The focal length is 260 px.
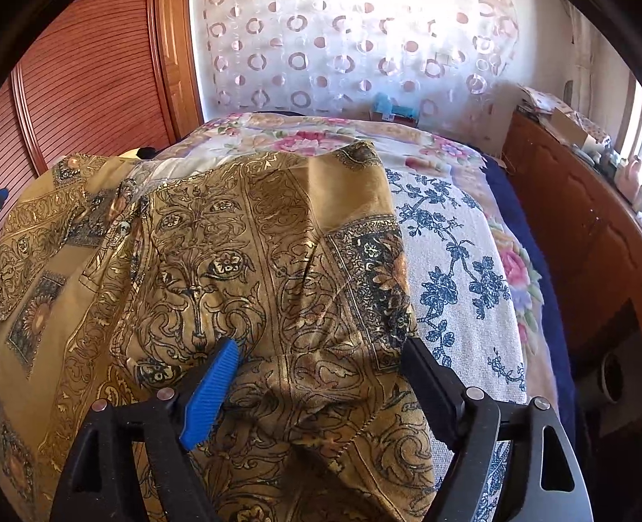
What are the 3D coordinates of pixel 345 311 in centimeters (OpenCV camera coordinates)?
(1.1, 2.4, 11.9)

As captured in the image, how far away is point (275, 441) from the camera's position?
3.48 inches

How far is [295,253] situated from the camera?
0.461 ft

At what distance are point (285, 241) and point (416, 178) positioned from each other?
0.477 ft

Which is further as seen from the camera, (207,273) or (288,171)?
(288,171)

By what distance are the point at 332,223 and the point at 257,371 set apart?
95 millimetres

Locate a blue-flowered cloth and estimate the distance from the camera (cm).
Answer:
[455,273], 14.6 cm

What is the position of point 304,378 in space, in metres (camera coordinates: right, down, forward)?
(-0.007, 0.049, 0.100)

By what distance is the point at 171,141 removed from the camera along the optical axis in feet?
3.302

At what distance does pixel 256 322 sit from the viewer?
0.385ft

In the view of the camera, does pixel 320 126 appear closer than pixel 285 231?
No

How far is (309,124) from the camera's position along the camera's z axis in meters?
1.038

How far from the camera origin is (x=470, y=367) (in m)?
0.108

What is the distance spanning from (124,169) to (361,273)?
0.340 m

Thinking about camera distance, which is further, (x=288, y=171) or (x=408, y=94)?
(x=408, y=94)

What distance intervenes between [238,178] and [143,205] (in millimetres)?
88

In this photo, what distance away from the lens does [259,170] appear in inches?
8.40

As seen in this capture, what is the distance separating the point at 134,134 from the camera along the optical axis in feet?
2.501
